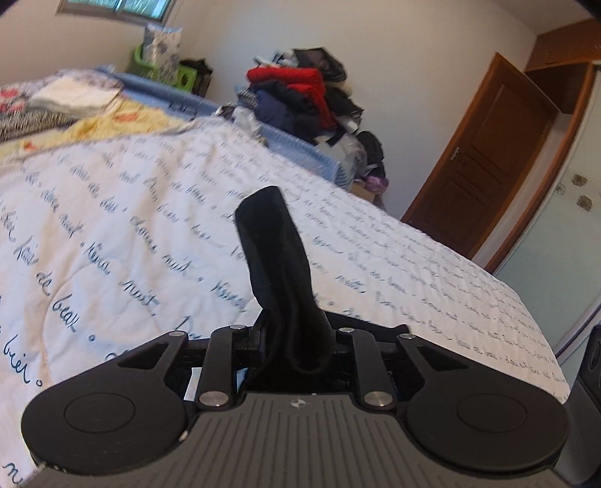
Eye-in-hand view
| the surface at <473, 81> compared to the surface at <220, 361>, nearer | surface at <220, 361> |
| camera depth of the surface at <305, 12> (metres) | 1.9 |
| measured distance the surface at <305, 12> to the surface at <112, 323> (metres) | 2.8 |
| camera-nearest of the surface at <433, 70> and the surface at <112, 323> | surface at <112, 323> |
| the surface at <352, 173> distance to camera (metres) | 2.1 |
